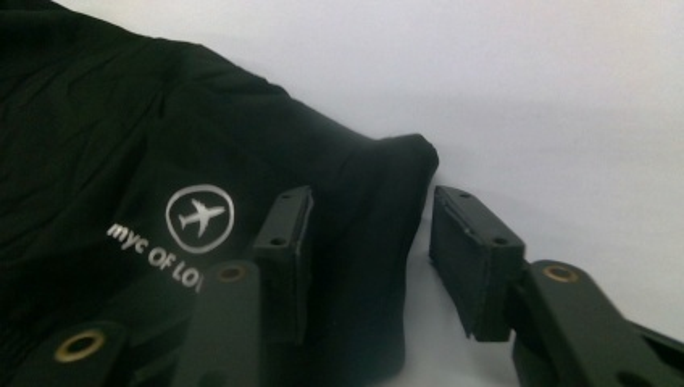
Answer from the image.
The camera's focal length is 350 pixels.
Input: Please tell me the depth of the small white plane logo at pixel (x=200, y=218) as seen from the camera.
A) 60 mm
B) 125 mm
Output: B) 125 mm
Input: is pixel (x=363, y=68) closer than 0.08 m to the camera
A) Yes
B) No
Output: B) No
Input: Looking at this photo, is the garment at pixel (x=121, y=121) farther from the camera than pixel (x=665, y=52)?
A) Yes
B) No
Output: A) Yes
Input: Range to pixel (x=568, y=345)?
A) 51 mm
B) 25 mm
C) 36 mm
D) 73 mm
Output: A) 51 mm
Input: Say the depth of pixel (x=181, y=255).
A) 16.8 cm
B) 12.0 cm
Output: B) 12.0 cm
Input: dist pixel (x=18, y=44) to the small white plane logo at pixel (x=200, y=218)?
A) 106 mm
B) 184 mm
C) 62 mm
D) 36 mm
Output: B) 184 mm
